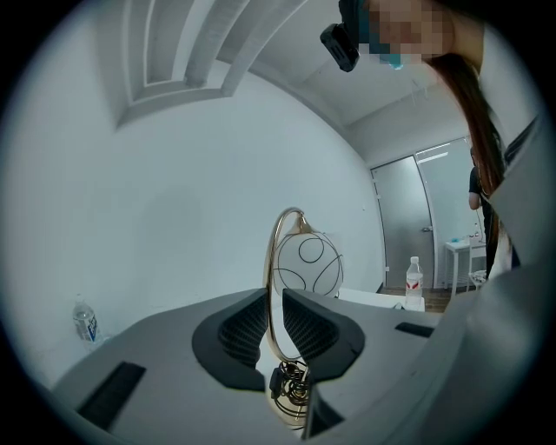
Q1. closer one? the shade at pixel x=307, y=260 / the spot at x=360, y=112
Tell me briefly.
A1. The shade at pixel x=307, y=260 is nearer the lens.

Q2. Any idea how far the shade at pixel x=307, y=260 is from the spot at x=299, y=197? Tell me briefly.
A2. roughly 682 millimeters

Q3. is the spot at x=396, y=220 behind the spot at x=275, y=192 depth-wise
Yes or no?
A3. yes

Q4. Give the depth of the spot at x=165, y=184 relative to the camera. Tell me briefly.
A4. Looks like 394 millimeters.

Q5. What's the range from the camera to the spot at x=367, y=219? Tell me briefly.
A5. Maybe 1600 millimeters.

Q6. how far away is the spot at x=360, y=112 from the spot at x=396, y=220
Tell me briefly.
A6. That's roughly 2167 millimeters.

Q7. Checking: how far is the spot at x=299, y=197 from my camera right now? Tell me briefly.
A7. The camera is 811 millimeters from the spot at x=299, y=197.

